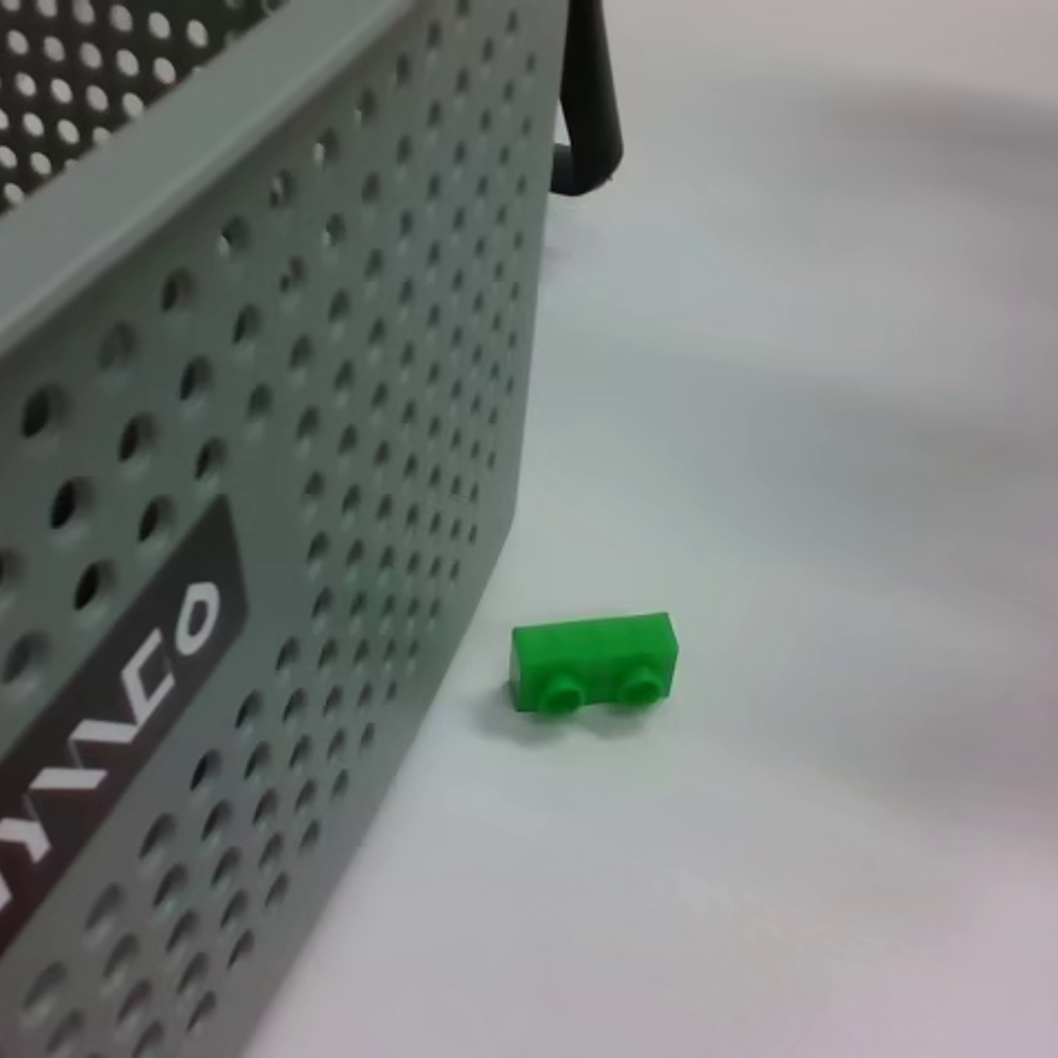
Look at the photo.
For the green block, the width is 0.6 in.
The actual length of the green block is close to 1.3 in.
